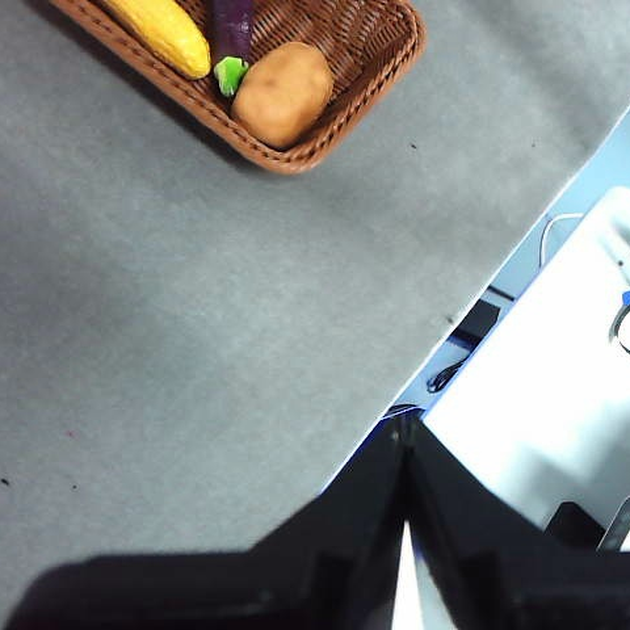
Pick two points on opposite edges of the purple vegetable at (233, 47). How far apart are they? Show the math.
Physical size ≈ 2.9 cm
Opposite edges: (211, 47), (249, 48)
Size in the image = √((249 − 211)² + (48 − 47)²) = 38 px
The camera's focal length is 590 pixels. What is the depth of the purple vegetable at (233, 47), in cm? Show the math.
Depth = focal length × physical size ÷ size in the image = 590 × 2.9 ÷ 38 = 45.0 cm
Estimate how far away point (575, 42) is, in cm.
64.0
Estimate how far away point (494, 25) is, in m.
0.61
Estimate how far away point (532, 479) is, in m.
0.48
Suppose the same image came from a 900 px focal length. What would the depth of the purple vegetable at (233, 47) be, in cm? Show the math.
Depth = focal length × physical size ÷ size in the image = 900 × 2.9 ÷ 38 = 68.7 cm
